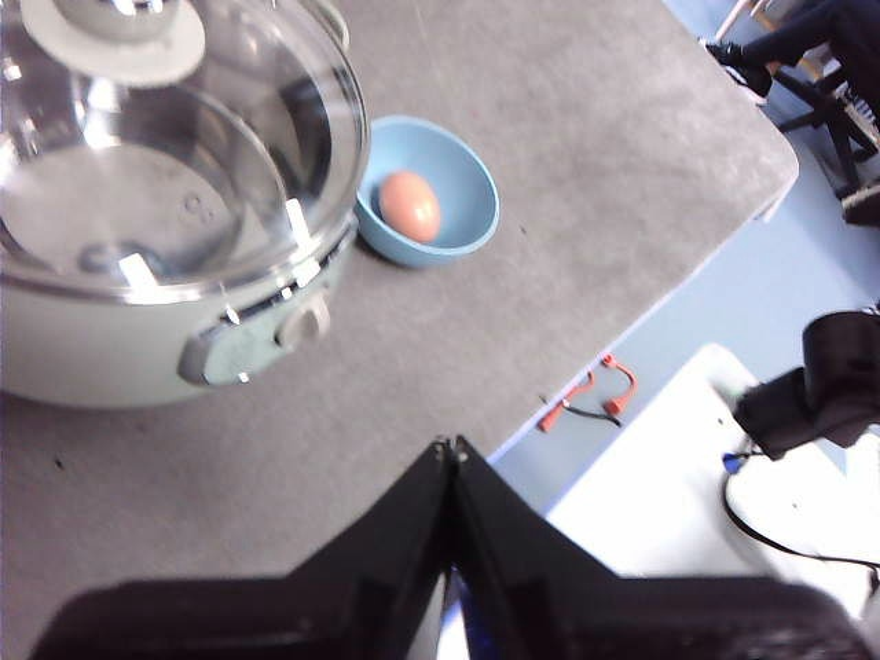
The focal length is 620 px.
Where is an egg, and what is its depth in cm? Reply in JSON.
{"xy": [407, 200], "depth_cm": 46.5}
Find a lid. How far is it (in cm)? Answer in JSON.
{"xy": [184, 136], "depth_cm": 39.6}
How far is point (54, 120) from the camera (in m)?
0.364
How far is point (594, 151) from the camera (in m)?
0.649
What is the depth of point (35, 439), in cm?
33.0
